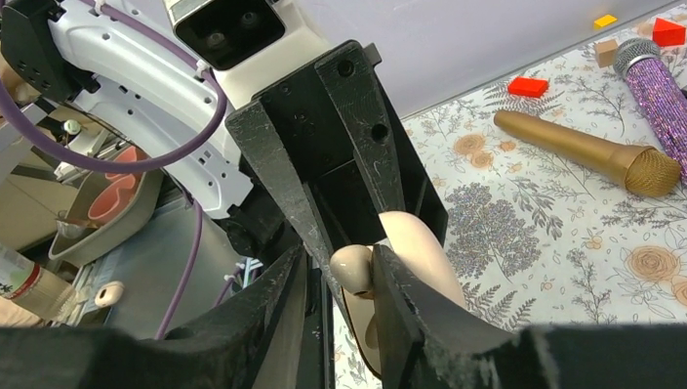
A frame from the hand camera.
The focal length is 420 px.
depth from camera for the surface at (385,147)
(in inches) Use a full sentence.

From where the picture was taken, the surface at (385,147) is about 7.2 inches away.

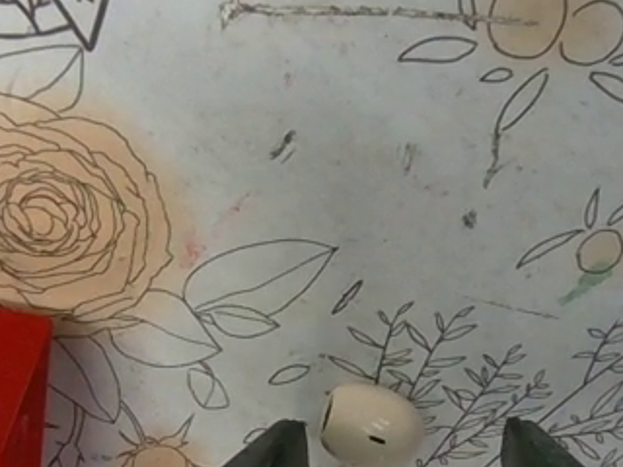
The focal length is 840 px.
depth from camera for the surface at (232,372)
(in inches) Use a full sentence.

From where the picture was taken, the surface at (232,372) is about 5.8 inches away.

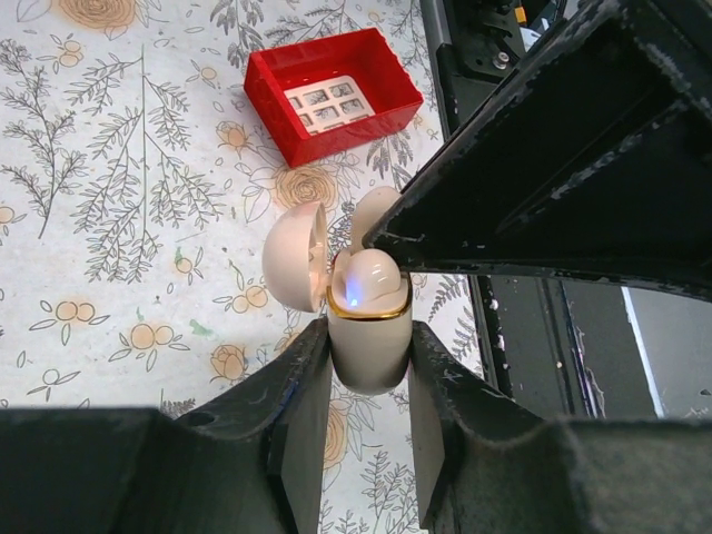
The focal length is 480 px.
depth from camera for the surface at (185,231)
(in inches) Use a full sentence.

From where the picture was taken, the surface at (185,231) is about 10.6 inches away.

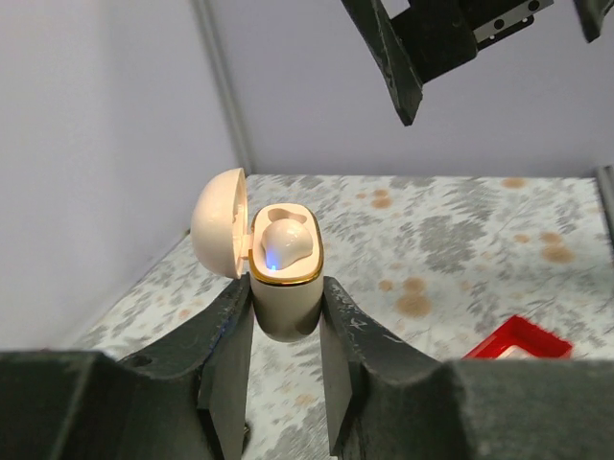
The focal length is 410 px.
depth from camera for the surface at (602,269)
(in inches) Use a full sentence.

From where the picture was taken, the surface at (602,269) is about 21.5 inches away.

